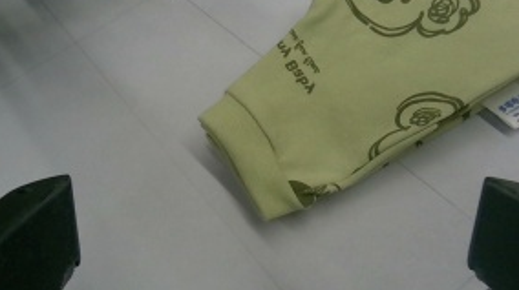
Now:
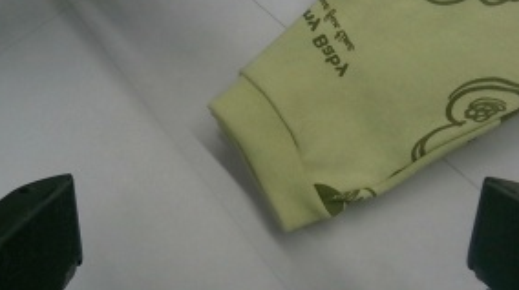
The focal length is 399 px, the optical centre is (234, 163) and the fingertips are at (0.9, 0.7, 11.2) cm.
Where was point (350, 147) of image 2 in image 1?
[318, 150]
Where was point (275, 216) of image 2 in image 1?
[255, 208]
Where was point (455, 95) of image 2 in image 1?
[402, 106]
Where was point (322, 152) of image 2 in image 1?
[295, 154]
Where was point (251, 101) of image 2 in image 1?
[235, 113]
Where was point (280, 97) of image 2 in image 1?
[259, 110]
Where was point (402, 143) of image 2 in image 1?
[361, 146]
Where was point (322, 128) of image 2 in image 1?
[295, 135]
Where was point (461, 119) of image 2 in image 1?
[407, 125]
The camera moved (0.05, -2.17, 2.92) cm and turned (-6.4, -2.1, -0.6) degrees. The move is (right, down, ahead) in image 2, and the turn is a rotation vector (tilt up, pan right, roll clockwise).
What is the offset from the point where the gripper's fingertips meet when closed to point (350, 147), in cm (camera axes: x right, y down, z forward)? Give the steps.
Same point in image 1: (318, 150)
Lens distortion: small
Without the rotation = (318, 150) rotated by (6.4, 2.1, 0.6) degrees = (335, 106)
Shift in y = 106 - 147 = -41 px
Pixels from centre = 106 - 163 = -57 px
Depth = (focal length × move down - pixels from centre × move ahead) / shift = (399 × (-2.17) - (-57) × 2.92) / (-41) = (-865.83 - (-166.44)) / (-41) = -699.39 / (-41) = 17.1 cm
Right of the camera = (x - centre x) × depth / focal length = (350 - 234) × 17.1 / 399 = 5.0 cm
Down from the camera = (y - centre y) × depth / focal length = (147 - 163) × 17.1 / 399 = -0.7 cm
Offset = (right, down, depth) - fingertips = (5.0, -0.7, 17.1) - (0.9, 0.7, 11.2) = (4.1, -1.4, 5.9) cm
Between the fingers? no
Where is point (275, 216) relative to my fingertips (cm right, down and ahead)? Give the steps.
Same point in image 1: (255, 208)
Lens distortion: small
Without the rotation = (255, 208) rotated by (6.4, 2.1, 0.6) degrees = (269, 164)
Shift in y = 164 - 216 = -52 px
Pixels from centre = 164 - 163 = 1 px
Depth = (focal length × move down - pixels from centre × move ahead) / shift = (399 × (-2.17) - 1 × 2.92) / (-52) = (-865.83 - 2.92) / (-52) = -868.75 / (-52) = 16.7 cm
Right of the camera = (x - centre x) × depth / focal length = (275 - 234) × 16.7 / 399 = 1.7 cm
Down from the camera = (y - centre y) × depth / focal length = (216 - 163) × 16.7 / 399 = 2.2 cm
Offset = (right, down, depth) - fingertips = (1.7, 2.2, 16.7) - (0.9, 0.7, 11.2) = (0.8, 1.5, 5.5) cm
Between the fingers? no
